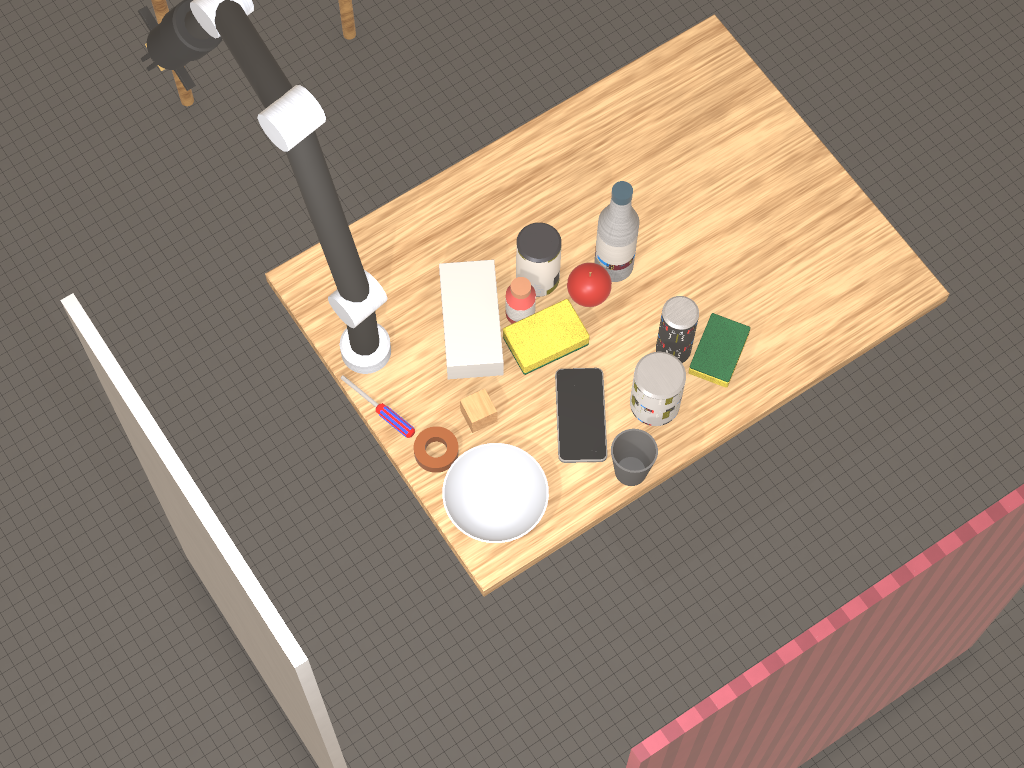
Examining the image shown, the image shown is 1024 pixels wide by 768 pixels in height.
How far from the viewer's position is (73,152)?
4025 mm

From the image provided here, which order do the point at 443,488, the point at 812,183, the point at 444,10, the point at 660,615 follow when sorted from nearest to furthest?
the point at 443,488 → the point at 812,183 → the point at 660,615 → the point at 444,10

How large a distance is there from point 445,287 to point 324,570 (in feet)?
3.306

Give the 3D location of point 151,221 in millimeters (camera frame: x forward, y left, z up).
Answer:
(3961, 749, 337)

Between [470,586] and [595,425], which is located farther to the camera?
[470,586]

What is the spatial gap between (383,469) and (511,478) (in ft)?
3.346

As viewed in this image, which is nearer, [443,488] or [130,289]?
[443,488]

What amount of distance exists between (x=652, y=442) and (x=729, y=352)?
209 mm

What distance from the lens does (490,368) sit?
2799mm

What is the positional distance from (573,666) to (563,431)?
932mm

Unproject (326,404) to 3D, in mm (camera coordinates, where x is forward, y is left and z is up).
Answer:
(3800, 370, -41)

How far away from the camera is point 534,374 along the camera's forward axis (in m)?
2.827

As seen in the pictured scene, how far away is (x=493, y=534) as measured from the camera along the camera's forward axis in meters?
2.715

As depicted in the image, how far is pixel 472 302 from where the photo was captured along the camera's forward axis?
282.0cm

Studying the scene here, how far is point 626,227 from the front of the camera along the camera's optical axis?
274.6cm

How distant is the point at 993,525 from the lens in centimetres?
242.9

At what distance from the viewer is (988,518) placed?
2.417 metres
